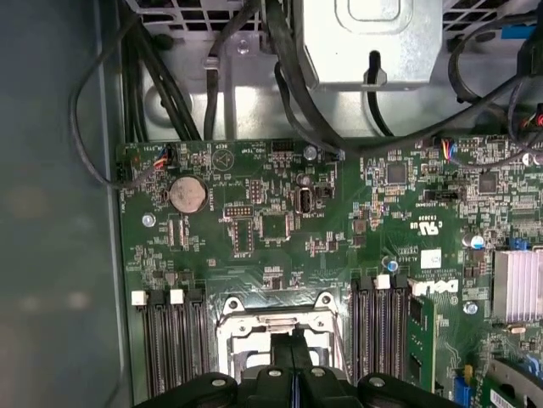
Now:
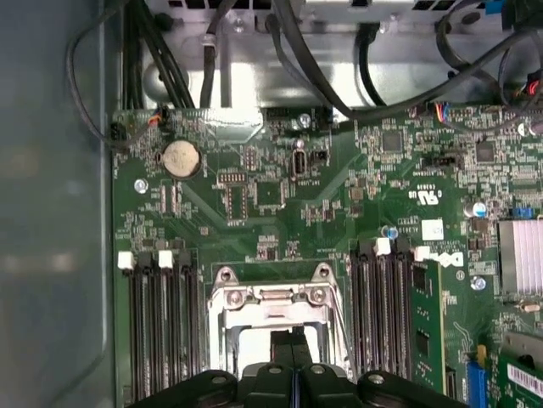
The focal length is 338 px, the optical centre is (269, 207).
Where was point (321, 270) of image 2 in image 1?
[324, 298]
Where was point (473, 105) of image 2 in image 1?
[479, 135]
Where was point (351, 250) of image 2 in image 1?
[352, 279]
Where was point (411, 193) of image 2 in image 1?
[412, 224]
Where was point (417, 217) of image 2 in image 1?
[417, 247]
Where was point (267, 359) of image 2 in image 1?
hidden
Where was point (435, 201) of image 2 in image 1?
[435, 232]
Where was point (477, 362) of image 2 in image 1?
[463, 378]
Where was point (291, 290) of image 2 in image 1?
[295, 318]
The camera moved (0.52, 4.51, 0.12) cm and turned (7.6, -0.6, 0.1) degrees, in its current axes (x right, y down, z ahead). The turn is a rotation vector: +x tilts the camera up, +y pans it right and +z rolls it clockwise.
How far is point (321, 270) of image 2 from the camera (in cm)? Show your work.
Match in image 1: (324, 298)
Lens distortion: small
With the camera's turn undone = (324, 298) rotated by (-7.6, 0.6, -0.1) degrees = (330, 348)
Disparity in y = 348 - 270 = 78 px
Pixels from centre = 348 - 207 = 141 px
Depth = (focal length · move down - pixels from centre · move ahead) / disparity = (338 · 4.51 - 141 · 0.12) / 78 = (1524.38 - 16.92) / 78 = 1507.46 / 78 = 19.3 cm
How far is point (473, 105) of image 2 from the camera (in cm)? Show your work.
Match in image 1: (479, 135)
Lens distortion: small
With the camera's turn undone = (479, 135) rotated by (-7.6, 0.6, -0.1) degrees = (480, 180)
Disparity in y = 180 - 105 = 75 px
Pixels from centre = 180 - 207 = -27 px
Depth = (focal length · move down - pixels from centre · move ahead) / disparity = (338 · 4.51 - (-27) · 0.12) / 75 = (1524.38 - (-3.24)) / 75 = 1527.62 / 75 = 20.4 cm
